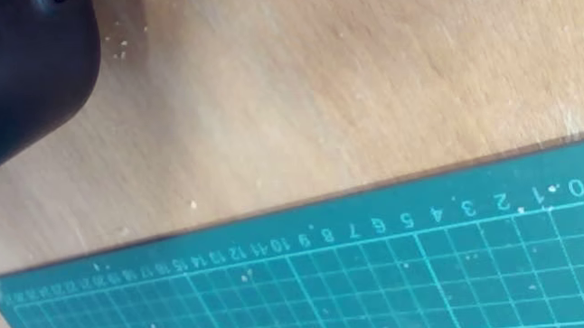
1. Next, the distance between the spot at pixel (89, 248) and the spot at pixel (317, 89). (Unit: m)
Close to 0.203 m.
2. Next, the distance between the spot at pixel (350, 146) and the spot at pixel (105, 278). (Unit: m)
Close to 0.203 m.
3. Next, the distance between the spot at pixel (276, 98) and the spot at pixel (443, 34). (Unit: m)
Close to 0.081 m.
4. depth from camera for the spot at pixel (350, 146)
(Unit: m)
Depth: 0.311 m.
